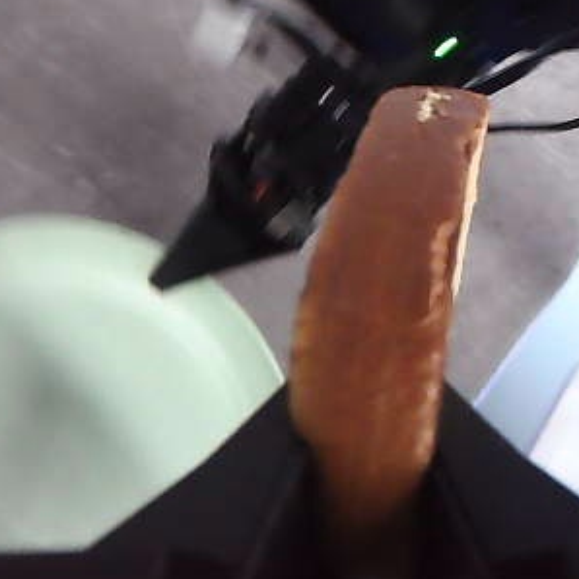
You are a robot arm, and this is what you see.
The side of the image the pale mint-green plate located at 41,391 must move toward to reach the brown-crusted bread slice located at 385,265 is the right.
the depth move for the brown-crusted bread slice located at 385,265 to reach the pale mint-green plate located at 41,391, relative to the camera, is farther
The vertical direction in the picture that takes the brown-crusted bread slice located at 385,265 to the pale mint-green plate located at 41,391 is down.
